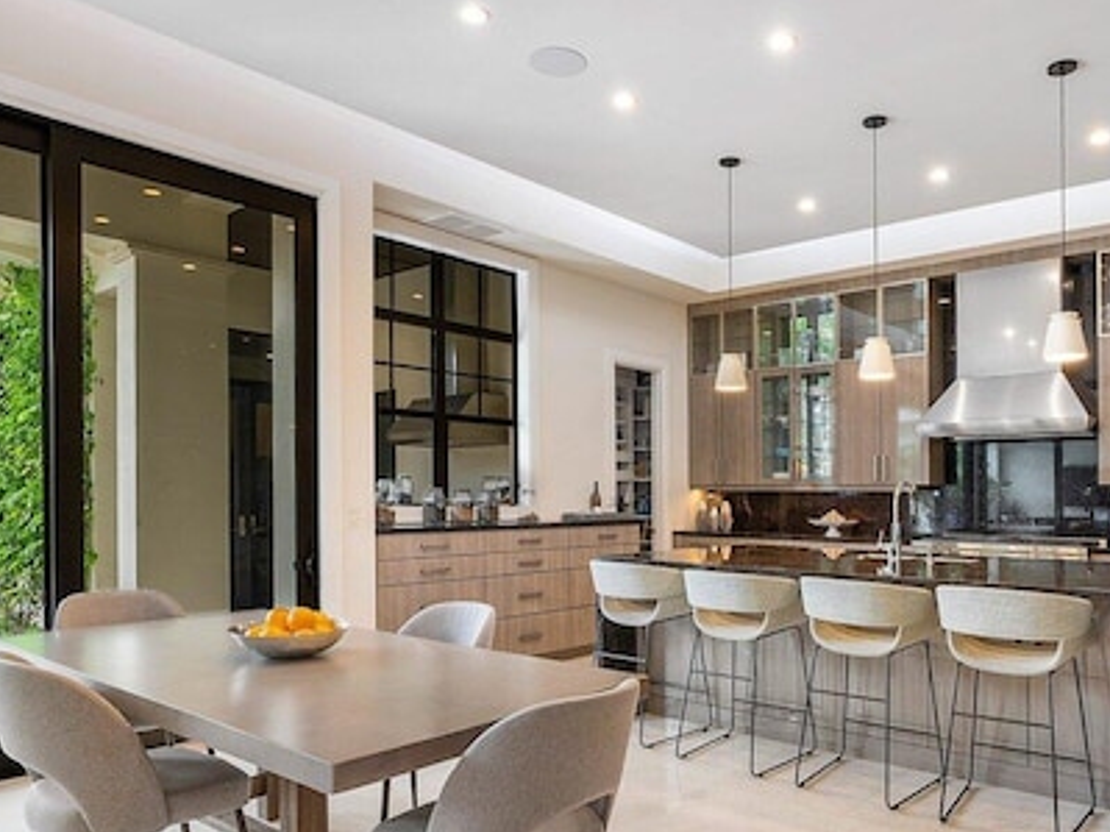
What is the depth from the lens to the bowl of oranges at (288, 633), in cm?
252.0
